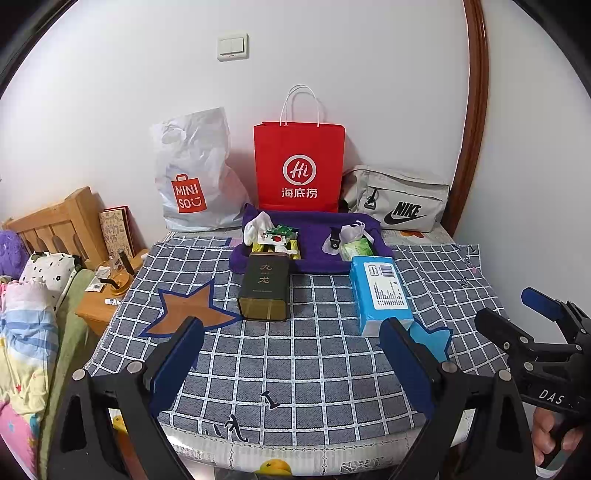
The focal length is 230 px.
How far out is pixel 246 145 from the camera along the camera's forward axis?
618 millimetres

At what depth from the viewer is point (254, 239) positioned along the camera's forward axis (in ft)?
1.668

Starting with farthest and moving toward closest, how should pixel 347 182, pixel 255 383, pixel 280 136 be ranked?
pixel 347 182
pixel 280 136
pixel 255 383

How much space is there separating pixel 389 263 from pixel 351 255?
0.088 m

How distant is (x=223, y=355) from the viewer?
0.328 meters

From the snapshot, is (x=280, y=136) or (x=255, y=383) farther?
(x=280, y=136)

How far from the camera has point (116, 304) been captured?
57.0 centimetres

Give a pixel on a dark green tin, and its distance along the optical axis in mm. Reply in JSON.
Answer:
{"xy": [264, 286], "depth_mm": 370}

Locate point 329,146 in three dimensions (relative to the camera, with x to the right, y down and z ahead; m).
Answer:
(0.093, -0.275, 0.517)

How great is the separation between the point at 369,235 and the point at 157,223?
0.758 metres

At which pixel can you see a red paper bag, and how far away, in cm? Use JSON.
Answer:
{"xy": [299, 166], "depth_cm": 55.0}

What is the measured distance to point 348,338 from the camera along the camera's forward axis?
361mm

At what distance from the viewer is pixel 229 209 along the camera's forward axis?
56.6 centimetres

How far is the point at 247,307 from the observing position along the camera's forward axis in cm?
36.8

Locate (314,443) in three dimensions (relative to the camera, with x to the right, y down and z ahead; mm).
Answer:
(29, 247, 225)

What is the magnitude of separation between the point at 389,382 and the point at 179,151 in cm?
61.5

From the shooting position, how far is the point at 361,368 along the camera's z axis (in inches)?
12.40

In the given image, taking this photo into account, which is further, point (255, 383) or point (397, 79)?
point (397, 79)

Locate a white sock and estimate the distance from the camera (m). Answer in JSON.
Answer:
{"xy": [257, 225], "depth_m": 0.526}

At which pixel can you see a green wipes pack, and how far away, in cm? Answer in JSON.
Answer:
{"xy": [357, 247], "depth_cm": 49.1}

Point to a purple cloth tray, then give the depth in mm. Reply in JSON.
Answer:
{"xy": [314, 246], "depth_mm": 558}

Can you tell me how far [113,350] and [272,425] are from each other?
0.311 m

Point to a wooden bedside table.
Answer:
[92,306]
